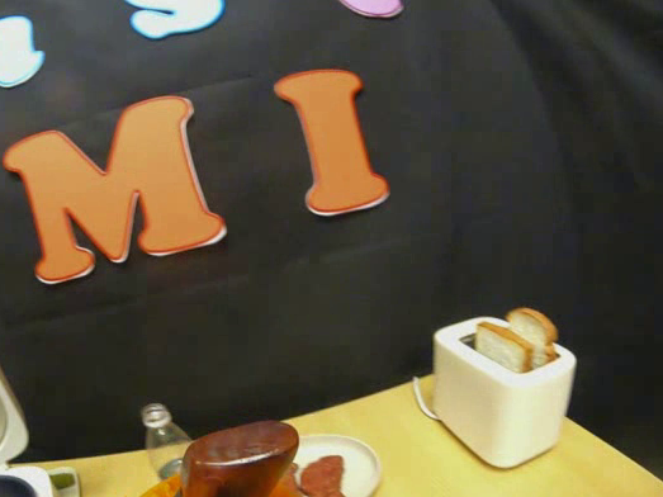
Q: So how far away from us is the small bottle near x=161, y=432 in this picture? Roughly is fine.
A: 384mm.
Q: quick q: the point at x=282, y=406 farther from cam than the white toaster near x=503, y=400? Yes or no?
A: Yes.
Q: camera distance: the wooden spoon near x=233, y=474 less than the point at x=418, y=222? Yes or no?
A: Yes.
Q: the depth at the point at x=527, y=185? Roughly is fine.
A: 878mm.
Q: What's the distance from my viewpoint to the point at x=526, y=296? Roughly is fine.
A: 893mm.
